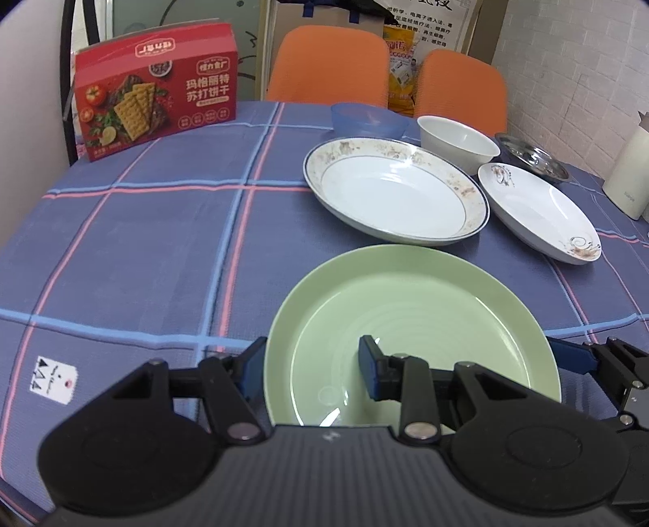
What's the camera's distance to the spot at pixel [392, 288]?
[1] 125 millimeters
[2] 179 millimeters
2

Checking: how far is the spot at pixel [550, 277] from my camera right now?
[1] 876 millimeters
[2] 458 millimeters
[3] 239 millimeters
3

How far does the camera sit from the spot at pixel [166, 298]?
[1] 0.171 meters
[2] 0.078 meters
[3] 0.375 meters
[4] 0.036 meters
1

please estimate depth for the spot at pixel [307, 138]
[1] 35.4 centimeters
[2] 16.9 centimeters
1

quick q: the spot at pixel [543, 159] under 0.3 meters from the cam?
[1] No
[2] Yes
1

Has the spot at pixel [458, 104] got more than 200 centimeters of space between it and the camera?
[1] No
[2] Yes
1

